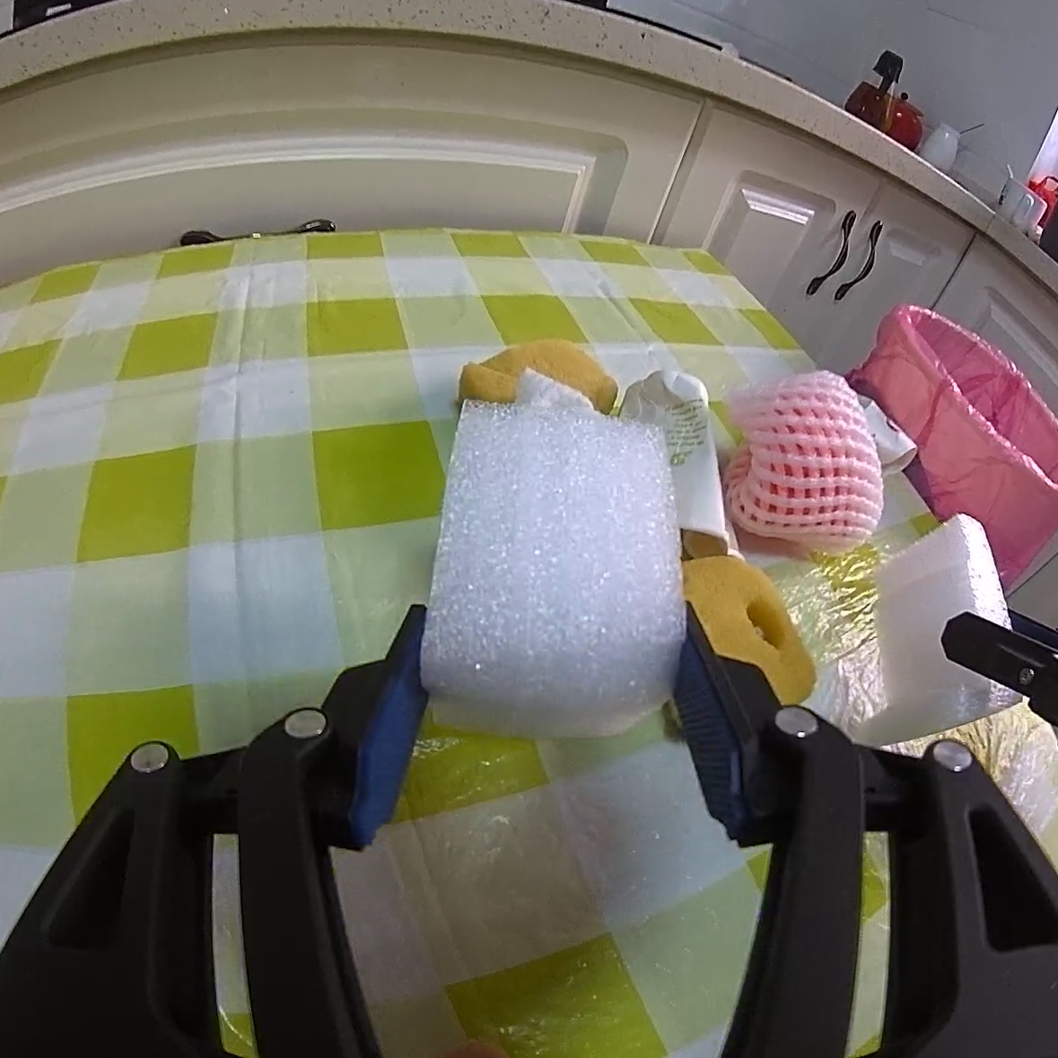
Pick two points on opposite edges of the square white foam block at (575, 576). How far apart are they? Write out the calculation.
Actual span ≈ 5.1 cm
Opposite edges: (435, 556), (681, 592)
Apparent span = √((681 - 435)² + (592 - 556)²) = 249 px
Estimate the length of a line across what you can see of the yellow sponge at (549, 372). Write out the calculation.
Actual span ≈ 7.3 cm
Opposite edges: (465, 365), (614, 379)
Apparent span = √((614 - 465)² + (379 - 365)²) = 150 px
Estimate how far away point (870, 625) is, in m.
0.244
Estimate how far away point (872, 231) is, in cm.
58.0
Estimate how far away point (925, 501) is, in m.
0.340
